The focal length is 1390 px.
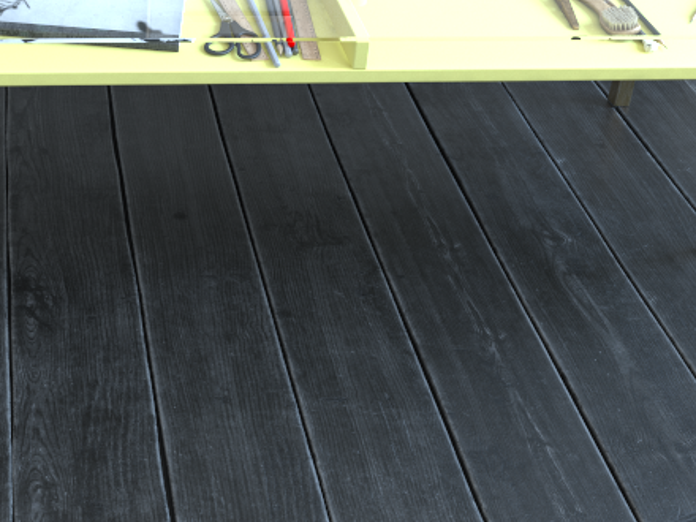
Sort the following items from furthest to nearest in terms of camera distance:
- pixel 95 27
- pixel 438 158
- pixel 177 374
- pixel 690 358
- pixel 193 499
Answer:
pixel 95 27
pixel 438 158
pixel 690 358
pixel 177 374
pixel 193 499

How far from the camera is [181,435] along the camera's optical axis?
170 cm

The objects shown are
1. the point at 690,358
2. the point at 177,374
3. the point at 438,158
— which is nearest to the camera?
the point at 177,374

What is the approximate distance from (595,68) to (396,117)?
0.60 m

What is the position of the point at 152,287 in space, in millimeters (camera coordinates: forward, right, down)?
(1915, -264, 37)

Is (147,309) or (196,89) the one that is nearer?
(147,309)

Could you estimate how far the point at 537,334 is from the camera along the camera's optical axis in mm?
1945

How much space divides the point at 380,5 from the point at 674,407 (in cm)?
982

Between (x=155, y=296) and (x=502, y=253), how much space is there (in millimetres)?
517

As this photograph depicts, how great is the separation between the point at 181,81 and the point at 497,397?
21.9 inches

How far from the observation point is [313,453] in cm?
171

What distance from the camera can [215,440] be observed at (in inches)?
67.0

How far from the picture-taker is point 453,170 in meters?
2.26

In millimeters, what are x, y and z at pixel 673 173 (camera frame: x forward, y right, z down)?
(2324, 516, -145)

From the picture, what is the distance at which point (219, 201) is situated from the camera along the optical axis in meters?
2.10

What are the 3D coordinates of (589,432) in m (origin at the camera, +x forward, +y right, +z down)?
(1.81, 0.29, 0.20)

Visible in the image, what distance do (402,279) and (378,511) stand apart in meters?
0.44

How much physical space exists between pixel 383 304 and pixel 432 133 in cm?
49

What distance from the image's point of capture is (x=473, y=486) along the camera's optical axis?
1705mm

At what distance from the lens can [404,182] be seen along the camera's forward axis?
2206 mm

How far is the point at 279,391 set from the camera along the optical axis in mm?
1784

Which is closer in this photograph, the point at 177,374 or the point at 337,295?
the point at 177,374

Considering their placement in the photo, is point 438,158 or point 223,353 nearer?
point 223,353
